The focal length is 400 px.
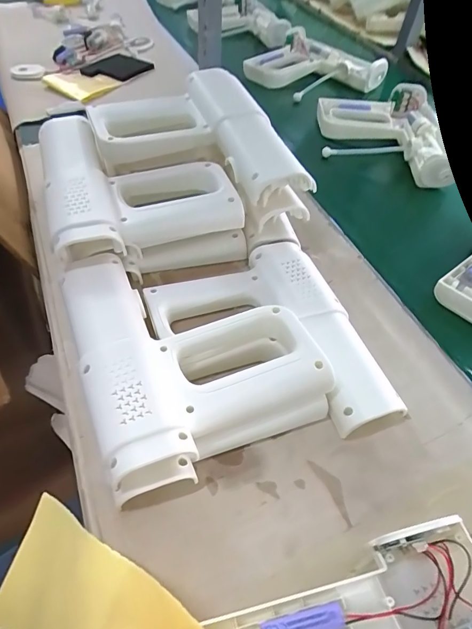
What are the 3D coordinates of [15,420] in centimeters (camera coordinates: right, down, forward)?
(-34.1, 16.4, 61.2)

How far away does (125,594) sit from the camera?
0.261 metres

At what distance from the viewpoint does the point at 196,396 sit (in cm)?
30.0

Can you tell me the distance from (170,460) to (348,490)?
13.9cm

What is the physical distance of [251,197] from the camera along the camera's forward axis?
1.222ft

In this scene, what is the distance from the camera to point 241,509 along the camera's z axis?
295mm

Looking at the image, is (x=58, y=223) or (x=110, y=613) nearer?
(x=110, y=613)

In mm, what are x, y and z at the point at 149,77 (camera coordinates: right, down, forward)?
(-158, -434, 726)

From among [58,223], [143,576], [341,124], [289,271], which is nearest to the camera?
[143,576]

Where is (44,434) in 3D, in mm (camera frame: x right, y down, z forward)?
(-310, 195, 642)

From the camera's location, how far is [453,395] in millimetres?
353

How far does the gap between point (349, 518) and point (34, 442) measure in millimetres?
540

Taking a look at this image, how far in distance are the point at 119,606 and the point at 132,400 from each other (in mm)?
132

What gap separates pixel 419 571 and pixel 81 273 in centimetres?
35.4

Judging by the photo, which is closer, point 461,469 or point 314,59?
point 461,469

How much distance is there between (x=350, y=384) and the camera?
1.081 feet

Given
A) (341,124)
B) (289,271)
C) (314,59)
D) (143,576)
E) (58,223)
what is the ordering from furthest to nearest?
(314,59) → (341,124) → (289,271) → (58,223) → (143,576)

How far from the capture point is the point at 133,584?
26.0cm

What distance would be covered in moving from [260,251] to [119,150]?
0.180 m

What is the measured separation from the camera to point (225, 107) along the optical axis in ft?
1.369

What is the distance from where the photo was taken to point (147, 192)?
41.6cm

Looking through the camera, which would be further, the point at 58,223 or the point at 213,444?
the point at 58,223

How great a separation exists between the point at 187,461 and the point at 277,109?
63.6cm
